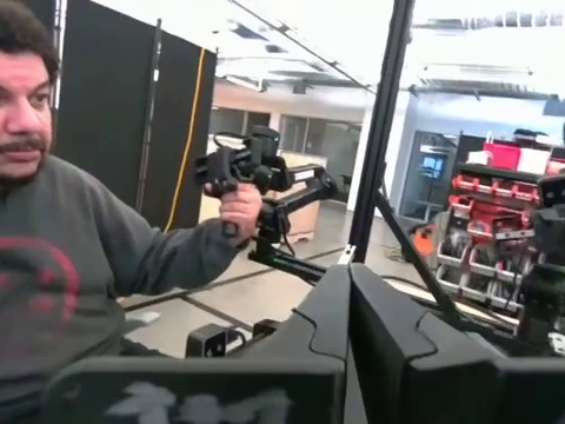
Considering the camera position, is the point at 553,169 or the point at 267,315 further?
the point at 267,315

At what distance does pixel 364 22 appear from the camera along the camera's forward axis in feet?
12.66

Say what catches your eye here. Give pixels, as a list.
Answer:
- person (38, 283)

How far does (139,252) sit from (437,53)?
432.8cm

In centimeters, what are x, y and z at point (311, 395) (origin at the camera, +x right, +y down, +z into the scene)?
(0.3, 1.7, 3.5)

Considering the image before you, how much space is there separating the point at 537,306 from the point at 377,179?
1.219ft

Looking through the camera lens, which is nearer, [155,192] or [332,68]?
[155,192]

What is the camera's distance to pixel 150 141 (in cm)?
248.8

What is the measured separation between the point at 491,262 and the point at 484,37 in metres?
2.67

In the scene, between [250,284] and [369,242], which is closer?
[369,242]

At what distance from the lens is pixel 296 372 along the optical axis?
0.113 ft

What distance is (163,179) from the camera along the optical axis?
2604 mm

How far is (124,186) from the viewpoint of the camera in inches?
96.09

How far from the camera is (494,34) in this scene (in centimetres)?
355.6

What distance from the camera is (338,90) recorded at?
193.14 inches

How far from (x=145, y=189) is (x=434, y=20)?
10.411 feet

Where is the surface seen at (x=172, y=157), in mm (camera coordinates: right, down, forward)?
(-731, -367, 2610)

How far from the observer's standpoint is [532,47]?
3575 mm
